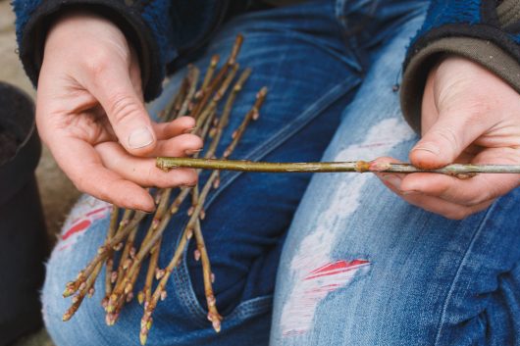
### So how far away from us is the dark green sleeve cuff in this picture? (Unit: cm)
66

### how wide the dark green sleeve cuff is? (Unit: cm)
8

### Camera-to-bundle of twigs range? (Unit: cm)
76

